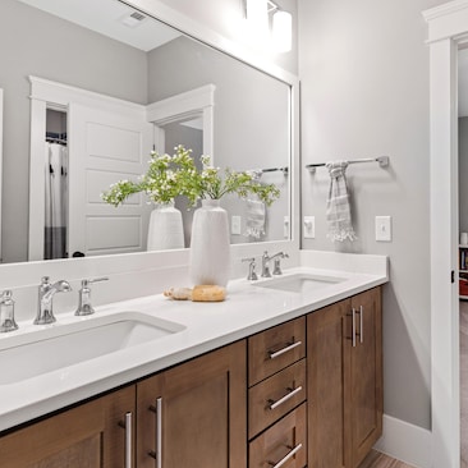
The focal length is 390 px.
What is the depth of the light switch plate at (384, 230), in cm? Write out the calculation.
Edges: (382, 215), (383, 241)
Real size ≈ 13.6 cm
Size in pixels = sqrt((383 - 382)^2 + (241 - 215)^2) = 26 px
Depth = focal length * real size / size in pixels = 390 * 13.6 / 26 = 204.0 cm
